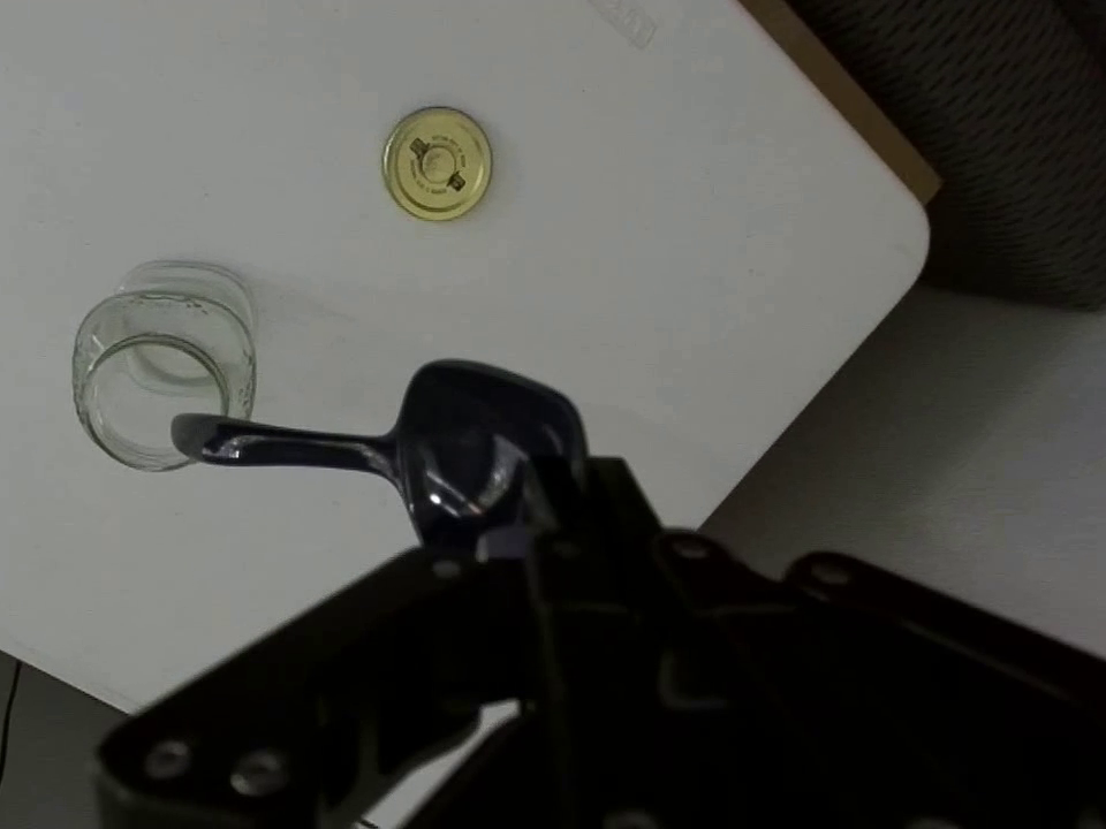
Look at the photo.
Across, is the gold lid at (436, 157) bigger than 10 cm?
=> nope
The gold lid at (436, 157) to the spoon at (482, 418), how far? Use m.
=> 0.36 m
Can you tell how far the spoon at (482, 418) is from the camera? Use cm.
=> 18 cm
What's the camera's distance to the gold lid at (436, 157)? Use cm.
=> 51 cm
